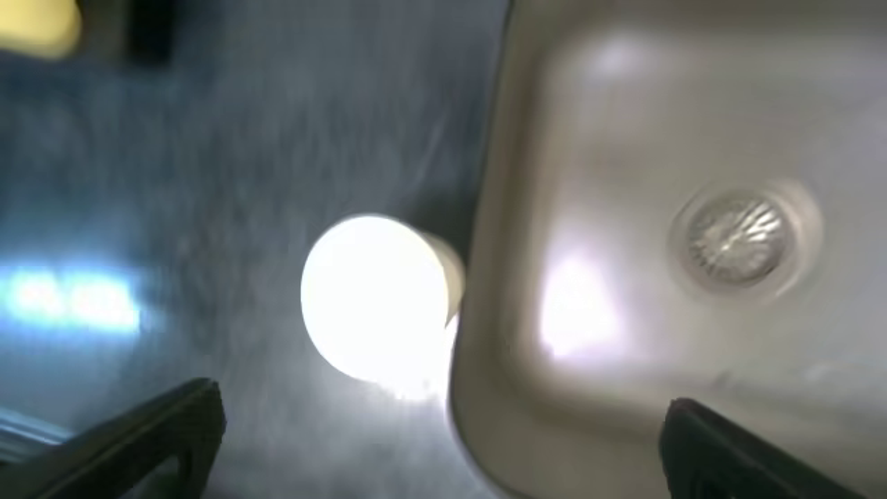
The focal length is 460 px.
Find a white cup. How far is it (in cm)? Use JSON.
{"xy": [377, 294], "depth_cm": 19.4}
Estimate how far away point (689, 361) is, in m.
0.257
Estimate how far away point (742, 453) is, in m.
0.073
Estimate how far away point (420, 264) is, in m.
0.193
